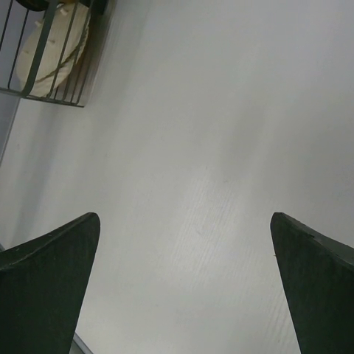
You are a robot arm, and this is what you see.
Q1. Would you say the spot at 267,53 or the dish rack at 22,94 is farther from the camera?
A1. dish rack at 22,94

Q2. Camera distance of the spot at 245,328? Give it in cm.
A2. 29.0

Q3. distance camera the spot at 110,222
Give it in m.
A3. 0.433

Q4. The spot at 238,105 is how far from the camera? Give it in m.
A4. 0.327

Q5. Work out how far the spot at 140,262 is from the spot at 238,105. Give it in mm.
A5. 237

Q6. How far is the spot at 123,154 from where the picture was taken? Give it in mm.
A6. 434

